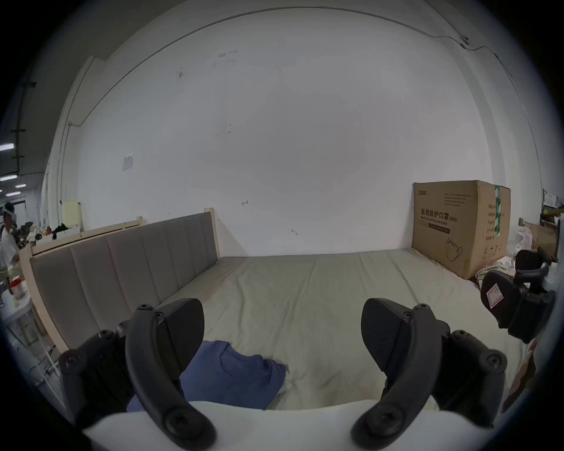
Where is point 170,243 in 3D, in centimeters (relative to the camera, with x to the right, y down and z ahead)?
(-54.1, 8.5, 69.5)

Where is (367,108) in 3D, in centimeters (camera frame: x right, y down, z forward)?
(61.4, -85.5, 91.1)

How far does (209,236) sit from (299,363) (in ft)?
3.128

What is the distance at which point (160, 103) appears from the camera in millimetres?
1055

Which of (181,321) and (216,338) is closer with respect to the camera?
(181,321)

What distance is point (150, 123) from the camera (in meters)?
1.100

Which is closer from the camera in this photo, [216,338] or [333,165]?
[216,338]

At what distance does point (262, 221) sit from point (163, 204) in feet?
3.020

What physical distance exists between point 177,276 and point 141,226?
1.041 feet

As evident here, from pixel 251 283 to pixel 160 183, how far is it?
120.1cm

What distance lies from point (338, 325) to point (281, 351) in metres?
0.197

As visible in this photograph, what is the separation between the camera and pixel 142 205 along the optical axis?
1250 millimetres

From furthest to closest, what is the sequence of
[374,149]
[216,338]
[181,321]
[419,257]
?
1. [374,149]
2. [419,257]
3. [216,338]
4. [181,321]

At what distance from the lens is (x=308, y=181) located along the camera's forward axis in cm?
106.3

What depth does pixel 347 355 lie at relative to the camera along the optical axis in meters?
0.326

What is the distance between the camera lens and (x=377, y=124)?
92.6cm

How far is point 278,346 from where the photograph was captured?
15.26 inches

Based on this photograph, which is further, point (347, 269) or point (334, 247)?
point (334, 247)

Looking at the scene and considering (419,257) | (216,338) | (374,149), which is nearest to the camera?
(216,338)

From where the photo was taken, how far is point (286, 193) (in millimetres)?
1092

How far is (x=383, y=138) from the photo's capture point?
0.940 m

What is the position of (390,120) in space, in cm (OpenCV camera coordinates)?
(80.1, -78.6, 90.1)

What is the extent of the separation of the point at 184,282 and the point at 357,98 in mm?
1640
